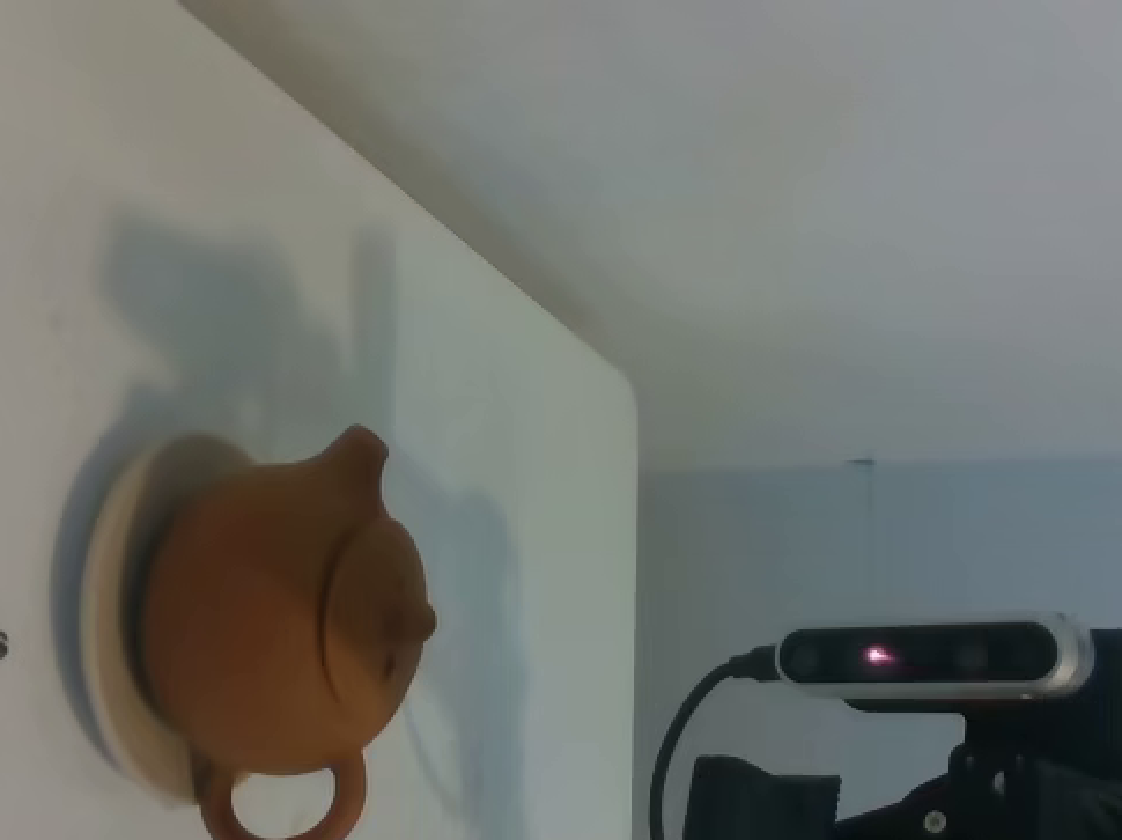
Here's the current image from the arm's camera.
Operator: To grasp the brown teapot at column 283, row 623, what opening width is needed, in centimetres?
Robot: 8 centimetres
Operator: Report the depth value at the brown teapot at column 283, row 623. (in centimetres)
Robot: 35 centimetres
